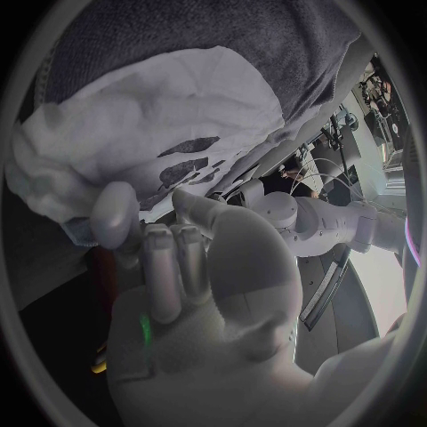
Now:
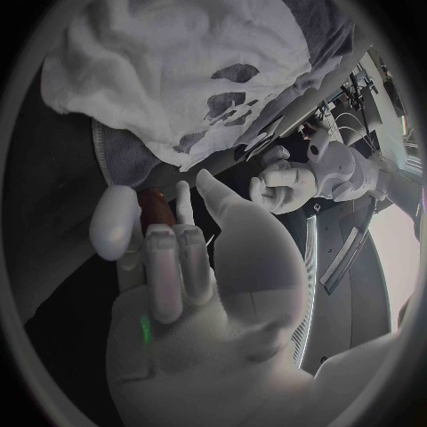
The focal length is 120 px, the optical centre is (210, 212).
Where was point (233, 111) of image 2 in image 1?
[196, 174]
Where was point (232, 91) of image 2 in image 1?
[191, 159]
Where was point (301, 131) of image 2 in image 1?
[281, 170]
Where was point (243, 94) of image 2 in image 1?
[205, 159]
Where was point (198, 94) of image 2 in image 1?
[147, 171]
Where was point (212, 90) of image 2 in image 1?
[163, 164]
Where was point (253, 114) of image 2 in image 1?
[222, 170]
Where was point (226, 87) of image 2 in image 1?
[181, 158]
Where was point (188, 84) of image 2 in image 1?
[131, 167]
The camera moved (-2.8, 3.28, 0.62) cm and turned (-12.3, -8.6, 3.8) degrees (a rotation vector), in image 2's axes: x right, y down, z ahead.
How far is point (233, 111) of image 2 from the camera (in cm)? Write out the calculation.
Match in image 1: (196, 174)
Lens distortion: too large to triangulate
Depth: about 12.6 cm
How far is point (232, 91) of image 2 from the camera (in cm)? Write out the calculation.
Match in image 1: (191, 159)
Lens distortion: too large to triangulate
Depth: about 9.3 cm
